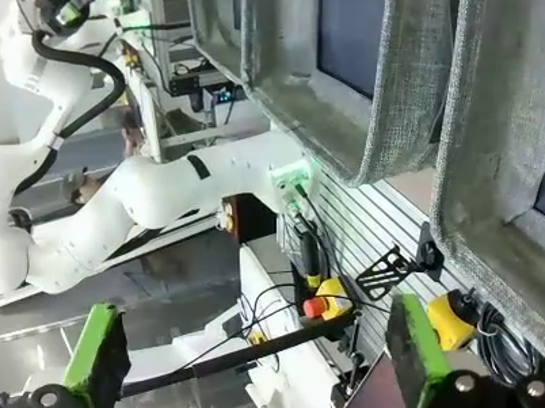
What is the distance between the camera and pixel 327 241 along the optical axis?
1.038m

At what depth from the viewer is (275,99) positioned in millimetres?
562

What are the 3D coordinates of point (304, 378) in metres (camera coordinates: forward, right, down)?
(1.065, 0.075, 0.396)

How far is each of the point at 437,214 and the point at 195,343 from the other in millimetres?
1092

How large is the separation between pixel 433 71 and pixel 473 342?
458mm

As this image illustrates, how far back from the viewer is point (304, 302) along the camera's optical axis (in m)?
1.096

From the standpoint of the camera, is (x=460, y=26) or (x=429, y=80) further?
(x=429, y=80)

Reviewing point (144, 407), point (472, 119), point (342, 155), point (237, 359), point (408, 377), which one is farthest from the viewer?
point (144, 407)

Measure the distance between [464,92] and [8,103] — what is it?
5.444 metres

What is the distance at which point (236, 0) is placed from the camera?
2.553ft

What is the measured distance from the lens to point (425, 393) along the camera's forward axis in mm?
103

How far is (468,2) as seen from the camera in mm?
262

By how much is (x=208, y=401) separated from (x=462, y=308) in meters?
2.740

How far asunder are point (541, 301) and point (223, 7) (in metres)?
0.706

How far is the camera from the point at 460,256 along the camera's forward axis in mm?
344

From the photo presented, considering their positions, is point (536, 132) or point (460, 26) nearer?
point (460, 26)

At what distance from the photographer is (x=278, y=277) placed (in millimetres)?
1241

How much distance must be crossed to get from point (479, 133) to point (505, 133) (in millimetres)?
28

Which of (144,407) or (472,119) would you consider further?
(144,407)

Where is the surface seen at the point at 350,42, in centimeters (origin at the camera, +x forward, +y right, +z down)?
(53.0, 9.0, -18.1)

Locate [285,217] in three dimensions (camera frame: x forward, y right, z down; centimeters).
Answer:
(111.6, 2.9, 3.1)

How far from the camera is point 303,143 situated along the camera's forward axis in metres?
0.473

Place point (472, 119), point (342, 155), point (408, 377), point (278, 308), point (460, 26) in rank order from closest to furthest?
point (408, 377), point (460, 26), point (472, 119), point (342, 155), point (278, 308)
